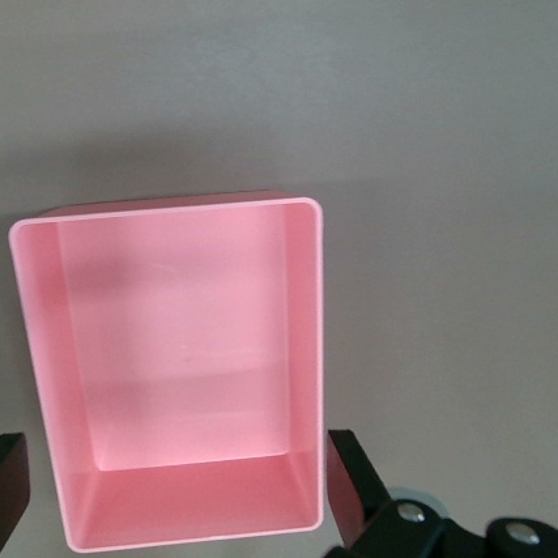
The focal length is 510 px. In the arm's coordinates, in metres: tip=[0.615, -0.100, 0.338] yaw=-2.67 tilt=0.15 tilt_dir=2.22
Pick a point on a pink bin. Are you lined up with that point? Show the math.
Pink bin: pixel (171, 309)
Spot straight below the gripper: (186, 225)
Gap right in the image ≈ -0.017 m
Gap up in the image ≈ -0.086 m
Image right, in the arm's axes = (cos(yaw), sin(yaw)) = (cos(-2.67), sin(-2.67)) = (-0.891, -0.454)
Image up, in the arm's axes = (-sin(yaw), cos(yaw)) = (0.454, -0.891)
Move = gap right × image right + gap up × image up = -0.017 × (-0.891, -0.454) + (-0.086) × (0.454, -0.891) = (-0.024, 0.084) m
Target = tip + move = (0.615, -0.100) + (-0.024, 0.084) = (0.591, -0.016) m
Distance to move = √((-0.024)² + 0.084²) = 0.087 m
Lined up (within 0.02 m)? 0.087 ≥ 0.02, so no
